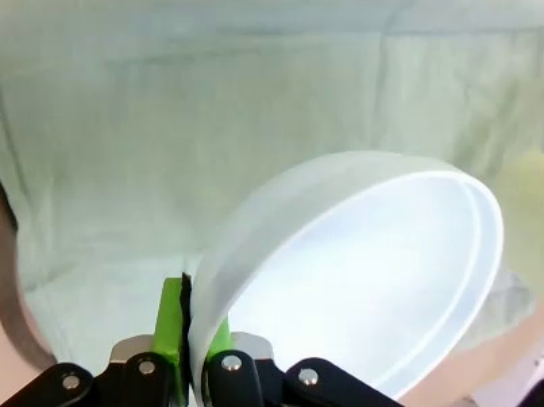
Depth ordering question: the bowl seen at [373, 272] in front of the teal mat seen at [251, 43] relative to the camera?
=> yes
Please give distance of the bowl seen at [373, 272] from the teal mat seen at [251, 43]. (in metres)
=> 0.113
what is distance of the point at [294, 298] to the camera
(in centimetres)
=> 17.7
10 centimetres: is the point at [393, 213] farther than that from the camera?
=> yes
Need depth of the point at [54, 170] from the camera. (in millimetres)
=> 199
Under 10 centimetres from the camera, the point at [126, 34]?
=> no
